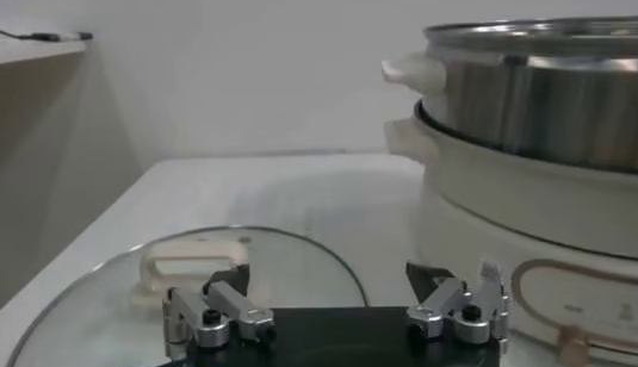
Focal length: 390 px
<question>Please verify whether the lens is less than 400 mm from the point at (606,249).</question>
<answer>yes</answer>
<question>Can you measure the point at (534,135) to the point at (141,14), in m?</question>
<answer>approx. 0.607 m</answer>
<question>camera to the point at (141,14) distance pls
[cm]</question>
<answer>approx. 61.2 cm</answer>
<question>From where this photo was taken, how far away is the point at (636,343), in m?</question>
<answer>approx. 0.255 m</answer>
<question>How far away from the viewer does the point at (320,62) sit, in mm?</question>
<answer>approx. 640 mm</answer>
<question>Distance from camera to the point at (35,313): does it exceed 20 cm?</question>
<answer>yes</answer>
